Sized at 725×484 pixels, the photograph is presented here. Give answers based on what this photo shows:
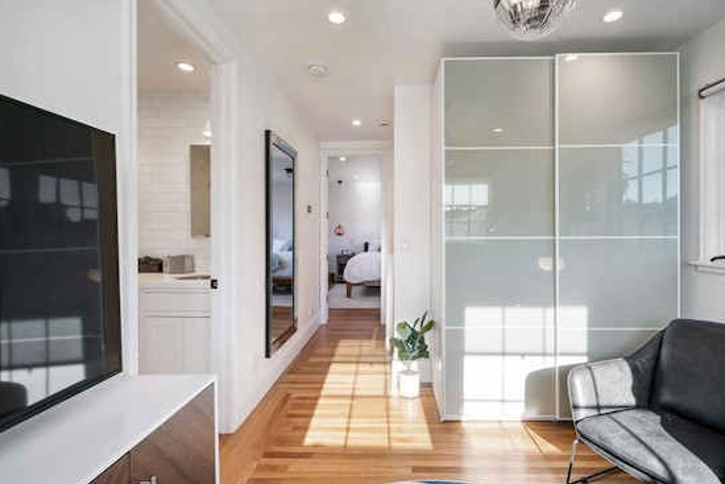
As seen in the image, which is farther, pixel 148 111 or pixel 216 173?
pixel 148 111

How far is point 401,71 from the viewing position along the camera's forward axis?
2.78 metres

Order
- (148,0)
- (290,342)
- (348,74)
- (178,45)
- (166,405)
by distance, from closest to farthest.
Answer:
1. (166,405)
2. (148,0)
3. (178,45)
4. (348,74)
5. (290,342)

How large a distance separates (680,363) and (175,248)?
3.61 meters

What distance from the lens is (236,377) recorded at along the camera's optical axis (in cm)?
244

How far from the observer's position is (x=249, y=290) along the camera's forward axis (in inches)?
104

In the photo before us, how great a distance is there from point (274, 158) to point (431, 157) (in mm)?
1347

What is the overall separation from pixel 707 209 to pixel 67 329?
10.8 ft

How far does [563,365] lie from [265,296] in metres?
2.24

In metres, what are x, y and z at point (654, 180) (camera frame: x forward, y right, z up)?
(2.29, 1.91, 0.41)

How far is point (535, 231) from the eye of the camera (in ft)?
7.85

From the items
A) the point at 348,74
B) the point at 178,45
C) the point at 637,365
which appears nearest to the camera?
the point at 637,365

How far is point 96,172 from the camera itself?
1.12 meters

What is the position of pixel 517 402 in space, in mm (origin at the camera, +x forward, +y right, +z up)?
(2461, 1060, -1094)

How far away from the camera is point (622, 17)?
205cm

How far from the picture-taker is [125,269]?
1.43 metres

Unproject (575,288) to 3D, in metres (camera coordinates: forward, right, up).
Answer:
(2.37, 1.42, -0.31)

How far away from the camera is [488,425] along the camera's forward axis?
96.6 inches

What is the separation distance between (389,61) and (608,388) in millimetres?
2493

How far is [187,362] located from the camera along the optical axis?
256 cm

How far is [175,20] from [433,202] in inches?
82.1

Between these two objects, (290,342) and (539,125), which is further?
(290,342)

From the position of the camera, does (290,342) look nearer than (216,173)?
No
